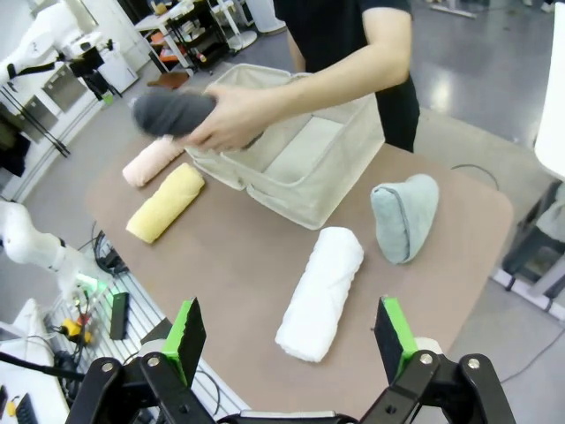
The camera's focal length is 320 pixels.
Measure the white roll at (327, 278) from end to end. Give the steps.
Real size ≈ 22.0 cm
Opposite edges: (296, 357), (348, 229)
Size in pixels = sqrt((348 - 296)^2 + (357 - 229)^2) = 138 px
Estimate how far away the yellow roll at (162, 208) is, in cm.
78.4
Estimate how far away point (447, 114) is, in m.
1.769
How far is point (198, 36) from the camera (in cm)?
271.1
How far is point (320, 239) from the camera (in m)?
0.533
